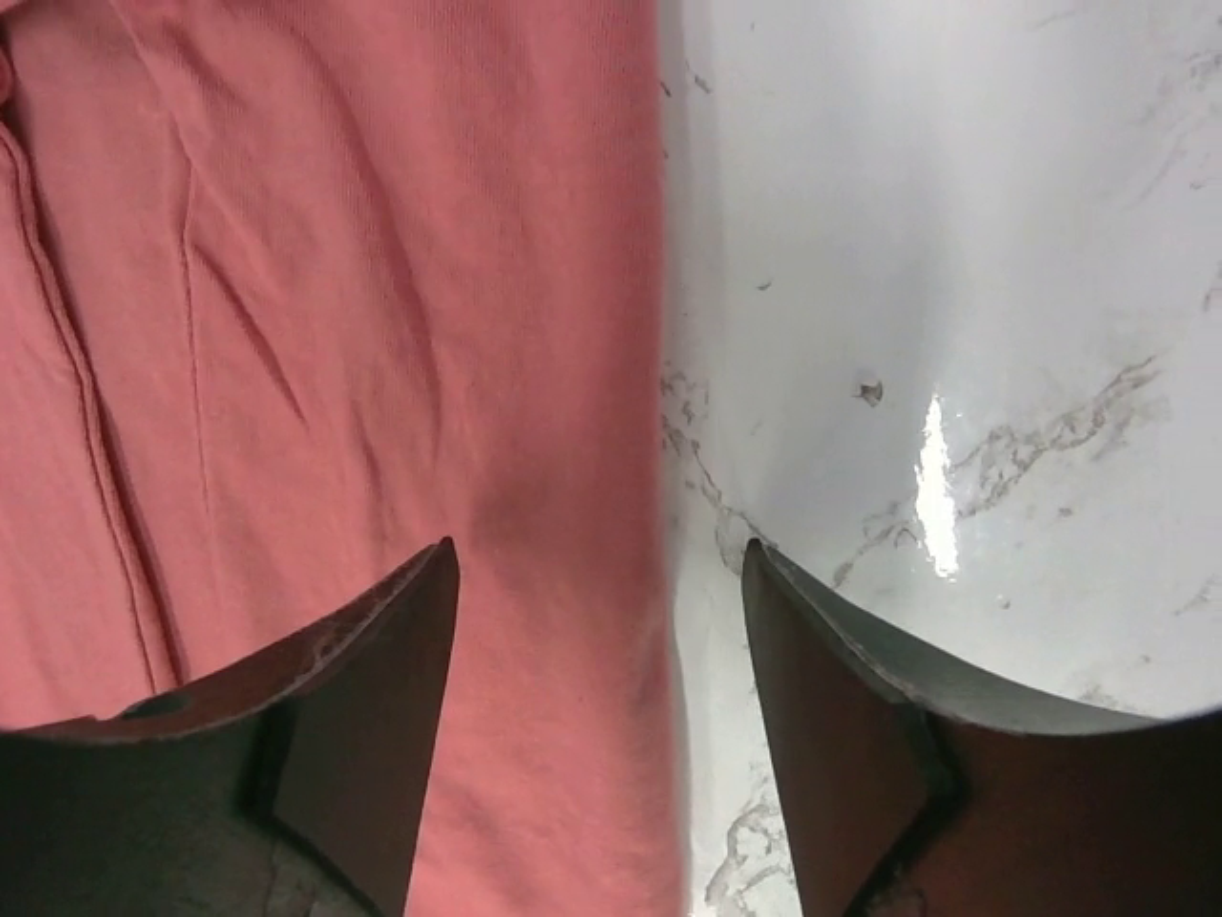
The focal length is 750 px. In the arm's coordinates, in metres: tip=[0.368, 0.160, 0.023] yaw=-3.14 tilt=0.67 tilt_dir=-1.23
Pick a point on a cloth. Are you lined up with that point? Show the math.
Cloth: pixel (333, 247)
Where the gripper would land if lowered straight down: (608, 549)
Error right in the image ≈ -0.060 m
Error up in the image ≈ 0.062 m
Image right, in the arm's axes = (cos(yaw), sin(yaw)) = (cos(-3.14), sin(-3.14)) = (-1.000, -0.002)
Image up, in the arm's axes = (-sin(yaw), cos(yaw)) = (0.002, -1.000)
Move = error right × image right + error up × image up = -0.060 × (-1.000, -0.002) + 0.062 × (0.002, -1.000) = (0.060, -0.062) m
Goal = tip + move = (0.368, 0.160) + (0.060, -0.062) = (0.428, 0.098) m
Length of the move = √(0.060² + (-0.062)²) = 0.086 m
Lined up (within 0.02 m)? 0.086 ≥ 0.02, so no
